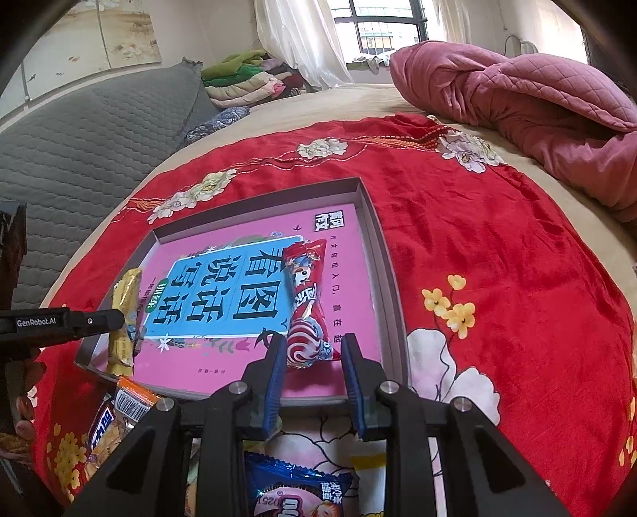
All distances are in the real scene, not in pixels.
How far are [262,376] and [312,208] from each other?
22.8cm

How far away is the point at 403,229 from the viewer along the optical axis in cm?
22.2

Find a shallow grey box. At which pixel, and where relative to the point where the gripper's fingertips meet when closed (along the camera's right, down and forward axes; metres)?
[382,255], offset (0.047, -0.053, 0.040)

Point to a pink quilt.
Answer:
(530, 107)

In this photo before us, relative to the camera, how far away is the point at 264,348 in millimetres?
165

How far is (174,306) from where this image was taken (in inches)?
8.53

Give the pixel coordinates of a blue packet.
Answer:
(295, 489)

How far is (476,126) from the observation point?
0.456 meters

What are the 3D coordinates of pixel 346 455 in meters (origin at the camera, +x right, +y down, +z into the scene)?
(0.017, 0.097, 0.107)

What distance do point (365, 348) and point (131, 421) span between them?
0.512 ft

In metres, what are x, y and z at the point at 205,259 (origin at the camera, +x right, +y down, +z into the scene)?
(-0.125, -0.022, 0.259)

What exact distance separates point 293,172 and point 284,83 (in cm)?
178.8

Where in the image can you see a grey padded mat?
(92, 131)

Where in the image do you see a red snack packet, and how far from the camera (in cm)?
(305, 302), 15.0 cm

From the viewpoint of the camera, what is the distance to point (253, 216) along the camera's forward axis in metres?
0.287

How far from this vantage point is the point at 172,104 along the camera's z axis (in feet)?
3.027

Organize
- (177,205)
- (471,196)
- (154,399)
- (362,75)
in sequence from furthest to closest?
(362,75) > (177,205) > (471,196) > (154,399)

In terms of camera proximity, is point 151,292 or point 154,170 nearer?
point 151,292

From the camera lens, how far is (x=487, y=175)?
0.919ft

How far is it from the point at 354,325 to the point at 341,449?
81 millimetres

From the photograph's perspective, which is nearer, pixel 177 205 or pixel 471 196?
pixel 471 196

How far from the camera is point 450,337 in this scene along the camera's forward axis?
5.55 inches
